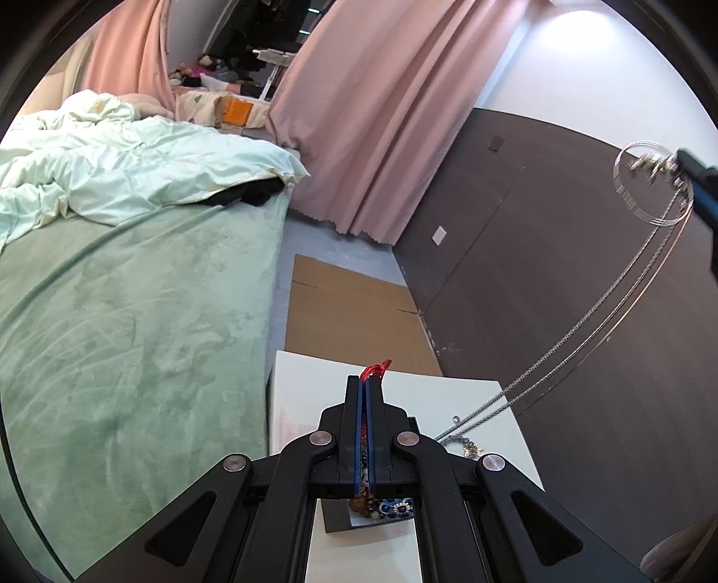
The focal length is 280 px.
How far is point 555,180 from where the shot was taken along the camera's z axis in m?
0.788

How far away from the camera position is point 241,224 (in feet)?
1.821

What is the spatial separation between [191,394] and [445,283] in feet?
4.116

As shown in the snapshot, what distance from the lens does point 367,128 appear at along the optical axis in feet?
4.227

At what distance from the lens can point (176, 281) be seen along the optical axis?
0.356m

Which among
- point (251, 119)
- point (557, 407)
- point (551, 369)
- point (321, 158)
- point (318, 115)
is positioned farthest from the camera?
point (321, 158)

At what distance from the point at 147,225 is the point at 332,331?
806mm

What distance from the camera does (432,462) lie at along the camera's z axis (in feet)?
0.223

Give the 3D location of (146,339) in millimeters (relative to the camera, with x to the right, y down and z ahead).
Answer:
(-268, 34, 267)

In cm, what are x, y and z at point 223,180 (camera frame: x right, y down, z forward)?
(-33.7, -32.1, 55.7)

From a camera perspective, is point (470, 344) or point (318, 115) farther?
point (318, 115)

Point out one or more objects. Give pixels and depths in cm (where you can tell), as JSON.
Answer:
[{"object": "desk", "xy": [404, 399], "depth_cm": 39.3}, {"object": "small ring", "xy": [456, 419]}, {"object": "soft red cord bracelet", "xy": [376, 369]}, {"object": "bed", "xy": [135, 323], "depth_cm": 27.0}, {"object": "chain", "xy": [580, 327]}]

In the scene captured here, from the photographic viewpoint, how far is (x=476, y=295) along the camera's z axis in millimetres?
1111

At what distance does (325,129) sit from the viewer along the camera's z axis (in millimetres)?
1271

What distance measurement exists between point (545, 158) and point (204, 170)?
1.220m

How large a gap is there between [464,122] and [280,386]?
1835 mm

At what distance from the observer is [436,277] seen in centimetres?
140.6

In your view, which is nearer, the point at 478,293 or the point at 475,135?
the point at 478,293
